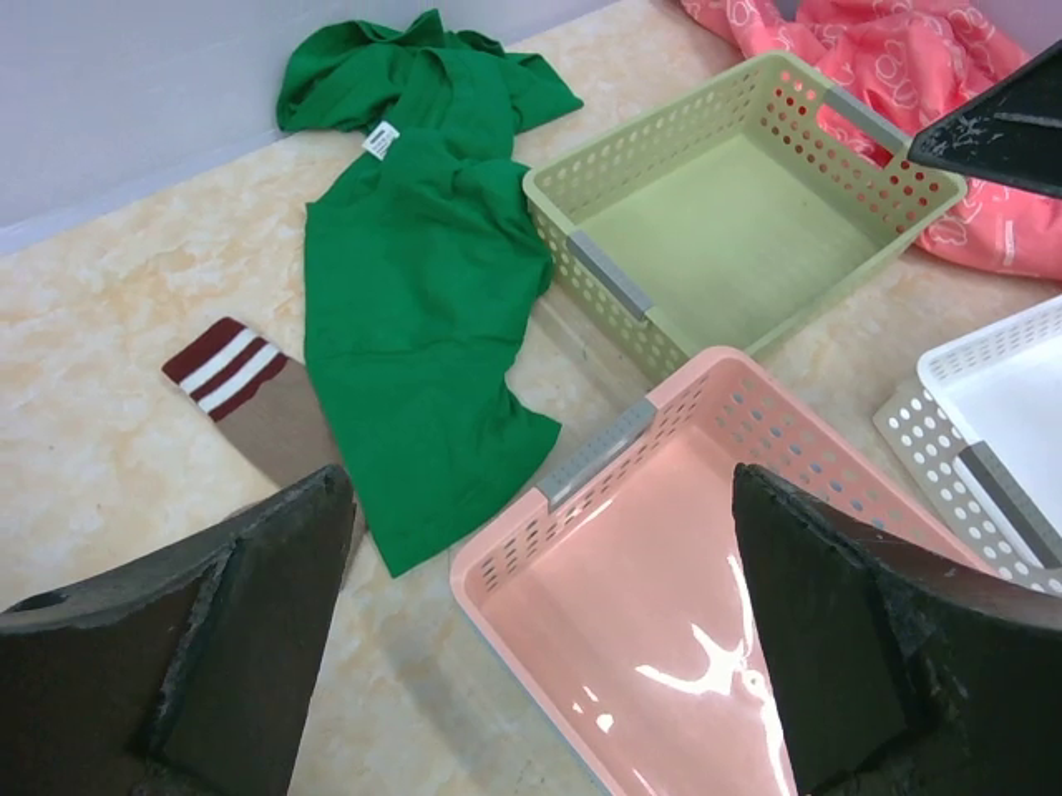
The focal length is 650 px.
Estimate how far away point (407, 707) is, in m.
0.381
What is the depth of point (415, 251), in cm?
51.2
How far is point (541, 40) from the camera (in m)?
0.680
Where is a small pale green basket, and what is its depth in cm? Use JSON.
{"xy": [714, 223], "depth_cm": 57.0}
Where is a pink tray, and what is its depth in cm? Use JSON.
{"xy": [603, 587], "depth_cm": 38.6}
